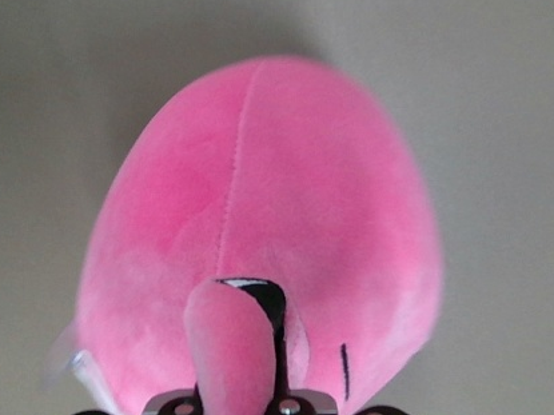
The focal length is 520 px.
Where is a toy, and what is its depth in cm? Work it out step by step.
Position in the image: (274, 174)
Opposite edges: (133, 148), (376, 391)
Apparent size = √((376 - 133)² + (391 - 148)²) = 344 px
Real size ≈ 13.7 cm
Distance from the camera = focal length · real size / apparent size = 520 · 13.7 / 344 = 20.7 cm
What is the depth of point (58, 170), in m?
0.321
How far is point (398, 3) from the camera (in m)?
0.302
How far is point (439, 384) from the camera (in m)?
0.330
